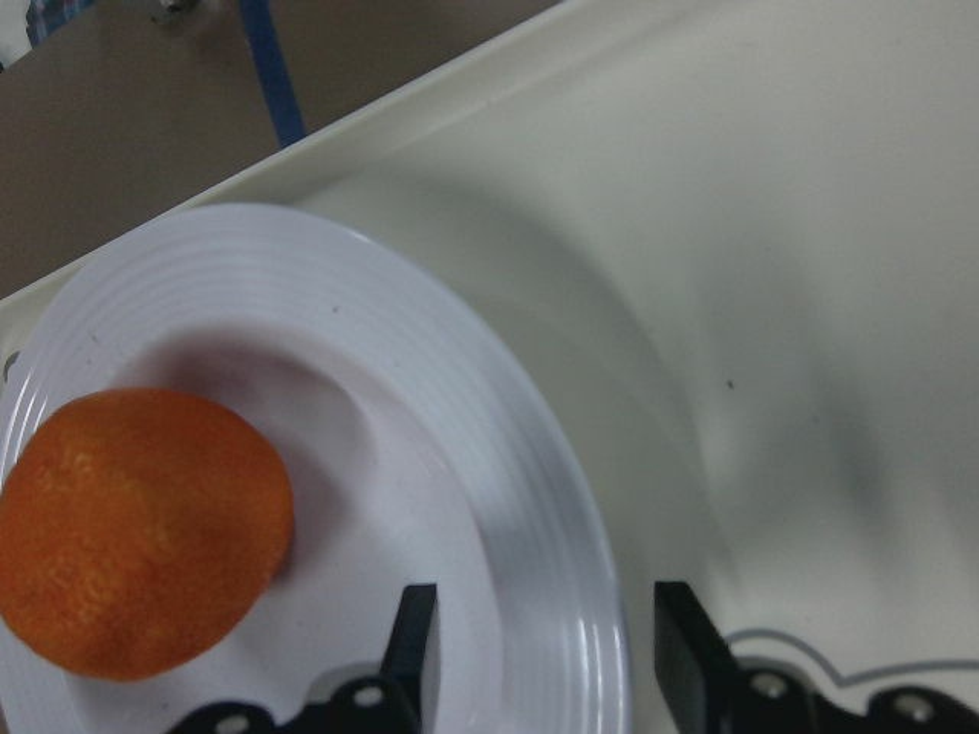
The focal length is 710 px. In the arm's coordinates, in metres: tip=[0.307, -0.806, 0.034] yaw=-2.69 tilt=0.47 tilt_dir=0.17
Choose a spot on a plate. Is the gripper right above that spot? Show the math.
Plate: at (283, 320)
Going straight down, the gripper lands at: (559, 616)
Offset right in the picture ≈ -0.069 m
Offset up in the picture ≈ 0.073 m
Picture right, in the arm's axes = (cos(yaw), sin(yaw)) = (cos(-2.69), sin(-2.69)) = (-0.900, -0.436)
Picture up, in the arm's axes = (-sin(yaw), cos(yaw)) = (0.436, -0.900)
Move = offset right × picture right + offset up × picture up = -0.069 × (-0.900, -0.436) + 0.073 × (0.436, -0.900) = (0.094, -0.036) m
New position = tip + move = (0.307, -0.806) + (0.094, -0.036) = (0.401, -0.842) m
Length of the move = √(0.094² + (-0.036)²) = 0.101 m
Lined up (within 0.02 m)? 0.101 ≥ 0.02, so no
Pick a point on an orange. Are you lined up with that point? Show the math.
Orange: at (147, 500)
Going straight down, the gripper lands at: (559, 616)
Offset right in the picture ≈ -0.088 m
Offset up in the picture ≈ 0.029 m
Picture right, in the arm's axes = (cos(yaw), sin(yaw)) = (cos(-2.69), sin(-2.69)) = (-0.900, -0.436)
Picture up, in the arm's axes = (-sin(yaw), cos(yaw)) = (0.436, -0.900)
Move = offset right × picture right + offset up × picture up = -0.088 × (-0.900, -0.436) + 0.029 × (0.436, -0.900) = (0.092, 0.012) m
New position = tip + move = (0.307, -0.806) + (0.092, 0.012) = (0.399, -0.794) m
Length of the move = √(0.092² + 0.012²) = 0.093 m
Lined up (within 0.02 m)? 0.093 ≥ 0.02, so no
